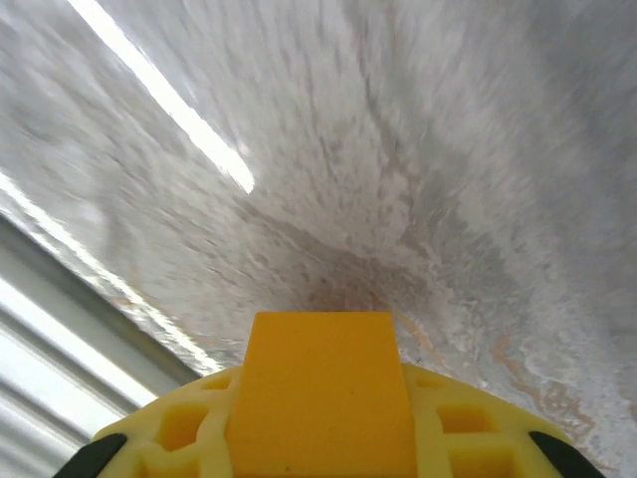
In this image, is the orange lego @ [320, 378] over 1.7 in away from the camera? Yes.
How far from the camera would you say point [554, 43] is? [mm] 80 mm.
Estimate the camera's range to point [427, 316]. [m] 0.112 m.
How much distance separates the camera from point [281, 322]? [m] 0.084 m.
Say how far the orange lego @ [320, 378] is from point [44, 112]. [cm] 9.0 cm.
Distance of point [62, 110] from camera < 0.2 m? Yes.
